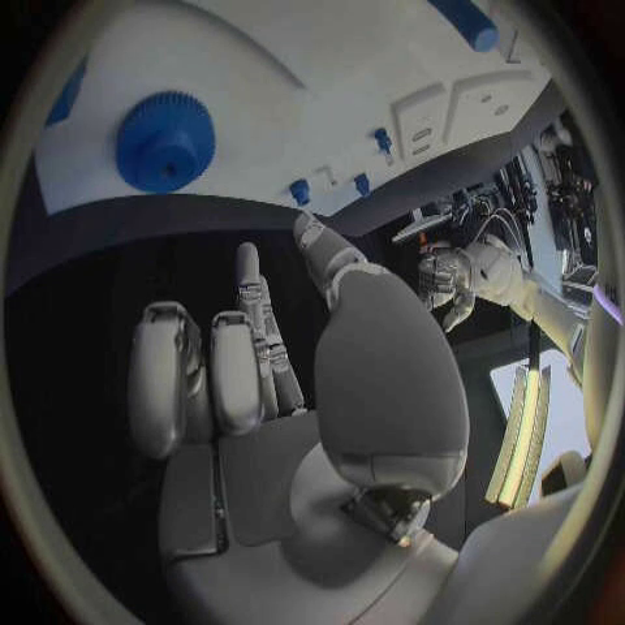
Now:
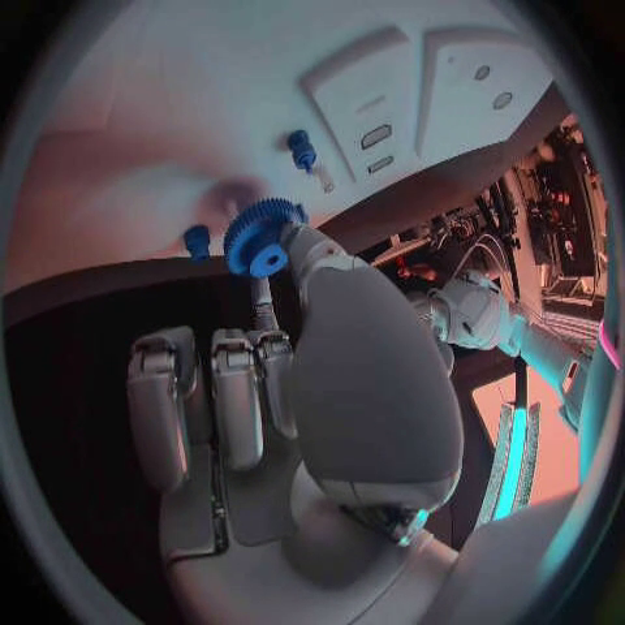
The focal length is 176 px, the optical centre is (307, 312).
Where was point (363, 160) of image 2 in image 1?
[412, 148]
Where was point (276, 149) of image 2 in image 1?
[369, 137]
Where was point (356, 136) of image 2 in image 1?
[411, 134]
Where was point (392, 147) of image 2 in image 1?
[429, 140]
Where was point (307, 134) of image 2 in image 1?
[386, 131]
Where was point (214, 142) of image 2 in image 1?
[343, 127]
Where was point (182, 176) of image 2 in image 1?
[318, 142]
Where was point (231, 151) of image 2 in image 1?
[348, 134]
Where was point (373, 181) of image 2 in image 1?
[414, 160]
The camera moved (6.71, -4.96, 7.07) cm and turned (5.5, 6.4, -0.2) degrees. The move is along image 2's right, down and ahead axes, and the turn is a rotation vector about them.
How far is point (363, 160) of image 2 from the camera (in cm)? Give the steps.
Same point in image 1: (412, 148)
Lens distortion: too large to triangulate
Depth ≈ 11.8 cm
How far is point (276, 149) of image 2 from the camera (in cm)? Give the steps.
Same point in image 1: (369, 137)
Lens distortion: too large to triangulate
Depth ≈ 9.1 cm
